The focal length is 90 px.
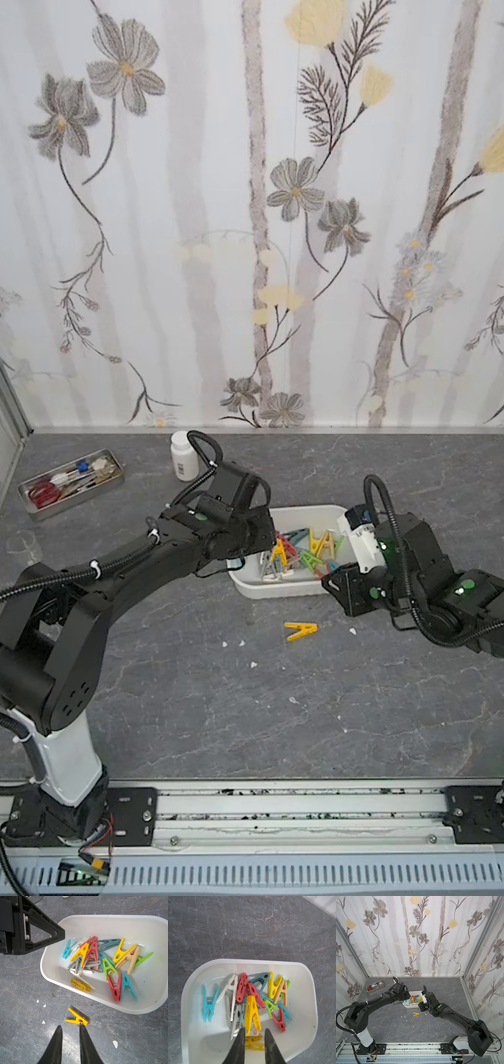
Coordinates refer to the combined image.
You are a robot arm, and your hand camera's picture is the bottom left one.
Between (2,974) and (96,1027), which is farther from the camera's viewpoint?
(2,974)

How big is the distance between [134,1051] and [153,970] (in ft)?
0.494

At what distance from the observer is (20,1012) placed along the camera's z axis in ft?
0.915

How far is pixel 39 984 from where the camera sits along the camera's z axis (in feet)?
0.941

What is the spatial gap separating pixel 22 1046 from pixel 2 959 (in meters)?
0.344

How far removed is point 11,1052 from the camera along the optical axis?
9.93 inches

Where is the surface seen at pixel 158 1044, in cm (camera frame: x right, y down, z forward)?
(12.7, 10.6, 19.3)

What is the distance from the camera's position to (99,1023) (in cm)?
22.1

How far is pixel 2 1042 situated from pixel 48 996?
209 mm

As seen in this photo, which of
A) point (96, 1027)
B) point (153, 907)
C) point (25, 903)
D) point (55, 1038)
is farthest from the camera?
point (153, 907)

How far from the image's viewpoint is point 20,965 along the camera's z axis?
33.0 centimetres

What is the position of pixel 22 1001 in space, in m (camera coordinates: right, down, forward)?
(-0.203, 0.066, 0.287)

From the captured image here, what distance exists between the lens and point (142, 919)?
187mm

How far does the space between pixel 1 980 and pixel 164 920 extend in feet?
1.657

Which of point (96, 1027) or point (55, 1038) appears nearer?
point (55, 1038)

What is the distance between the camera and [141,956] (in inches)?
9.20

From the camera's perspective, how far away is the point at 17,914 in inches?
3.61
